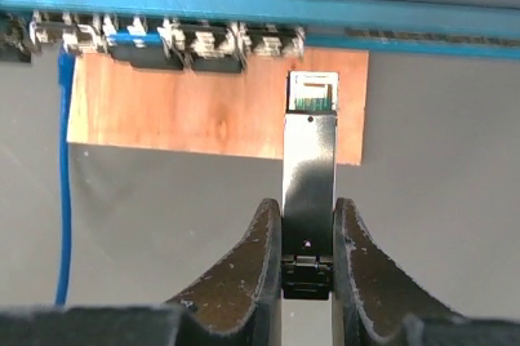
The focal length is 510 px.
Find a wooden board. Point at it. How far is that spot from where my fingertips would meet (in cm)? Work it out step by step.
Where the fingertips would meet: at (312, 208), depth ≈ 14.9 cm
Wooden board: at (198, 112), depth ≈ 38.4 cm
Forward = object depth − fingertip depth = 38.4 − 14.9 = 23.5 cm
Right of the fingertips ≈ -9.3 cm
Down from the fingertips ≈ -4.1 cm
Total distance = √(forward² + right² + down²) = √(23.5² + (-9.3)² + (-4.1)²) = 25.6 cm
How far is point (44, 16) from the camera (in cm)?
10.6
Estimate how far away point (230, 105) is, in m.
0.386
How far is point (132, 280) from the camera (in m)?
0.384
